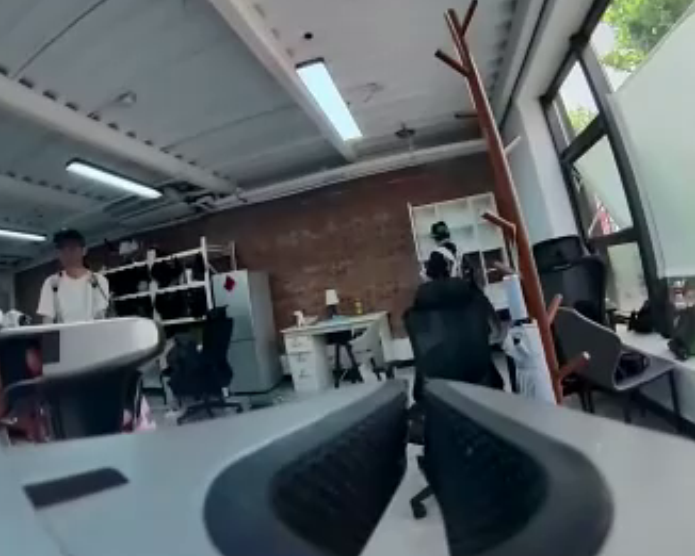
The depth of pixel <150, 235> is 535.1 cm.
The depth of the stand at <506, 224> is 59.5 cm.
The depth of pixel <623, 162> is 155.5 cm.
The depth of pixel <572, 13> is 138.3 cm.
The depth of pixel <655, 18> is 87.7 cm.
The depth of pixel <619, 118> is 151.7 cm.
